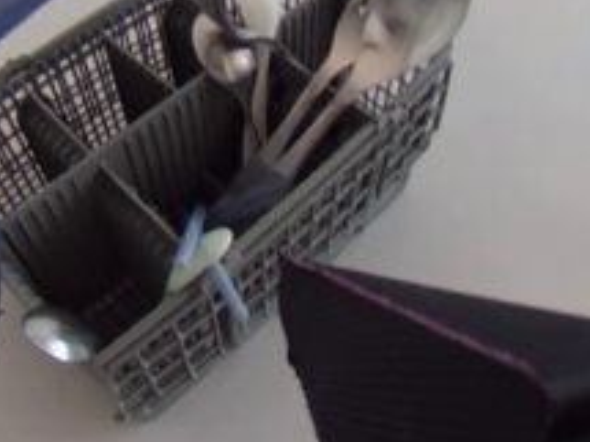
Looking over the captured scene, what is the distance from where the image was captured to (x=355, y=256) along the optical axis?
1.188 feet

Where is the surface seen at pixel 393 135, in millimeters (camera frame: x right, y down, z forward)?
(47, -38, 288)

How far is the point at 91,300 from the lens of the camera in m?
0.31

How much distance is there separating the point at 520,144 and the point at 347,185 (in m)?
0.19

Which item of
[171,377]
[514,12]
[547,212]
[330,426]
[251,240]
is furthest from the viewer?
[514,12]

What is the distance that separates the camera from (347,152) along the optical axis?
0.833 ft

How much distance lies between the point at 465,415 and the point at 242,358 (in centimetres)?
27.6

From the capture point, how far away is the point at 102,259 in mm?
292

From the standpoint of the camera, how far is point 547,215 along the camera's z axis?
0.38 meters

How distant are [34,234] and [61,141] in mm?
54

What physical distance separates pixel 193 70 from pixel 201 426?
0.624ft

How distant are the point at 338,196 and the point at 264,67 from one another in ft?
0.23

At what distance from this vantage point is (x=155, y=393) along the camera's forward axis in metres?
0.26

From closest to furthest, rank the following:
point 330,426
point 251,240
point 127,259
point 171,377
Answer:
point 330,426
point 251,240
point 171,377
point 127,259

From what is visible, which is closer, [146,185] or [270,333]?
[146,185]

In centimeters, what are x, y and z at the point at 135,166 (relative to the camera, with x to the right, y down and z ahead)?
(-6.9, -2.4, 26.6)

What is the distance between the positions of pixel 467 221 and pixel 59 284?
240 mm

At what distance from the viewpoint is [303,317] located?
0.10m

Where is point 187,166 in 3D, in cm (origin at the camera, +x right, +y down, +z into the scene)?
(-5.2, -2.6, 29.8)

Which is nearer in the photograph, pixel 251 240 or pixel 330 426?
pixel 330 426

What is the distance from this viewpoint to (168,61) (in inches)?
13.20

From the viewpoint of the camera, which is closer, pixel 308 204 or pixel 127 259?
pixel 308 204

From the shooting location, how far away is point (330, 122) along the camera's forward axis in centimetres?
28.0
